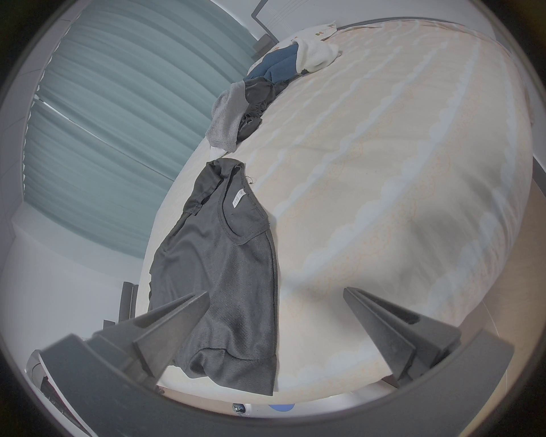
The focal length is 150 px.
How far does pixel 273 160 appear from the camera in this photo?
0.720ft

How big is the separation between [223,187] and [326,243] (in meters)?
0.24

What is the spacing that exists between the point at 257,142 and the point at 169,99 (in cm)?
148.0

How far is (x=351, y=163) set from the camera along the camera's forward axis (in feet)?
0.42

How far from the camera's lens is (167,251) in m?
0.41

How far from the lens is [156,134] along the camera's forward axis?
110.0 cm

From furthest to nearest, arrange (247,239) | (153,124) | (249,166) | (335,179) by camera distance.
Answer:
(153,124) > (249,166) > (247,239) > (335,179)

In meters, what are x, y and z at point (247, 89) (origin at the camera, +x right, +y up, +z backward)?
(-0.068, 0.345, -0.312)

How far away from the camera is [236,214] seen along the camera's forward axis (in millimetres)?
223

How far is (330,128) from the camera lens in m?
0.17

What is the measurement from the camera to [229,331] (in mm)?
133

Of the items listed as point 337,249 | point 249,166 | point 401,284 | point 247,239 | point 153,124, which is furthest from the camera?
point 153,124

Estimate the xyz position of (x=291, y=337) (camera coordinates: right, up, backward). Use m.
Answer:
(0.015, -0.100, -0.103)

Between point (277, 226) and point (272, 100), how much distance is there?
15.67 inches

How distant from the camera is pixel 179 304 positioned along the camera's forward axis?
0.211 feet

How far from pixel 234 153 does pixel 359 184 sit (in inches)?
12.26

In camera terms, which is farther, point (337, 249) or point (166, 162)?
point (166, 162)

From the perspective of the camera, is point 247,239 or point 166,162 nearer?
point 247,239

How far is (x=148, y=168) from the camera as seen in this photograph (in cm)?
125.4

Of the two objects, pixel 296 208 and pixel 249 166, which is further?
pixel 249 166

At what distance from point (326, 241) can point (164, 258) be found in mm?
495

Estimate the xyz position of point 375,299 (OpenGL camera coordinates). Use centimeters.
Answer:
(5.6, -4.4, -6.4)

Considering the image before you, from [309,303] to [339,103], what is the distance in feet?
0.85
